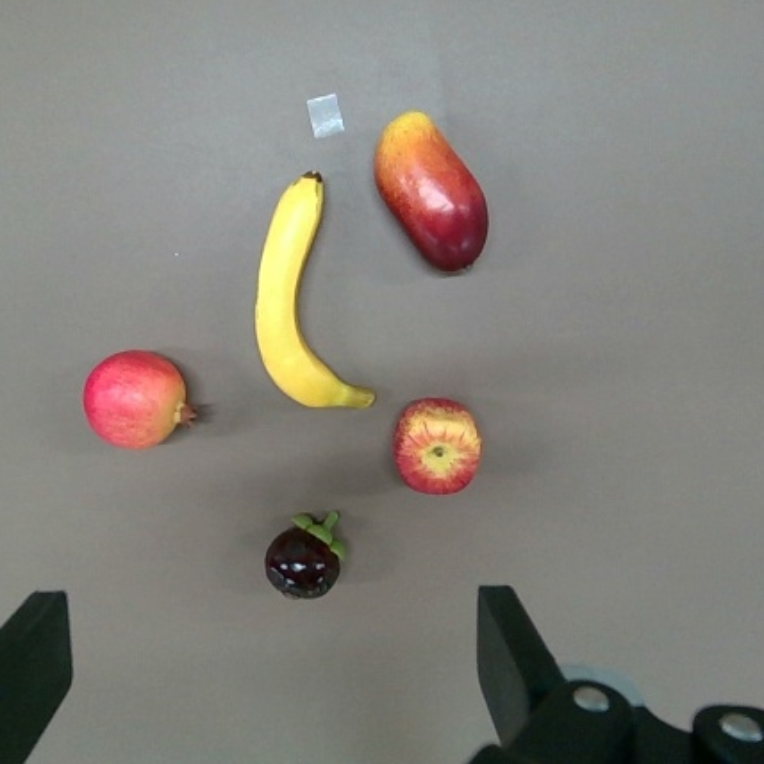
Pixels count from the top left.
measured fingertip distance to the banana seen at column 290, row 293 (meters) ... 0.380
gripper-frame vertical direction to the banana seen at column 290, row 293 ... up
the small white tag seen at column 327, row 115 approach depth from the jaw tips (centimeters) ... 39.3
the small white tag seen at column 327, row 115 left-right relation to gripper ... right
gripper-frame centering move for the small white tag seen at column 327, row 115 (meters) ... 0.014 to the right / 0.206 up
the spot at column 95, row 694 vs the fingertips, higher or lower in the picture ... lower
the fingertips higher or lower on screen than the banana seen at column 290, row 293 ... lower
